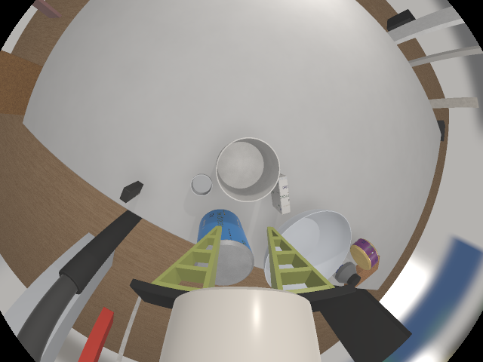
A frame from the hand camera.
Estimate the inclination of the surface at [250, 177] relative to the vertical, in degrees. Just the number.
90

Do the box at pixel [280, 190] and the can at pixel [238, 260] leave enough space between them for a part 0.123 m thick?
No.

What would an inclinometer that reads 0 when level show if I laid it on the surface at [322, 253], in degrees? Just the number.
50

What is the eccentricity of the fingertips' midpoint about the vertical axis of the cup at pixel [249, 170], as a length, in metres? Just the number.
0.042

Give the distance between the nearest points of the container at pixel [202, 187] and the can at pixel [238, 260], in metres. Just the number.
0.031

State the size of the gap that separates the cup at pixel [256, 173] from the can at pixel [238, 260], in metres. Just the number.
0.037

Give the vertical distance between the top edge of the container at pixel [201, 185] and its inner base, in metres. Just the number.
0.013

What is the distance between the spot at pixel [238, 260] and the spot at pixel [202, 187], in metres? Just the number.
0.133

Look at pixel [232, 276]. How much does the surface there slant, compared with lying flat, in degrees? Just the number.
0

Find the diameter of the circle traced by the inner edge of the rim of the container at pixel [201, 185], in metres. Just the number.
0.032

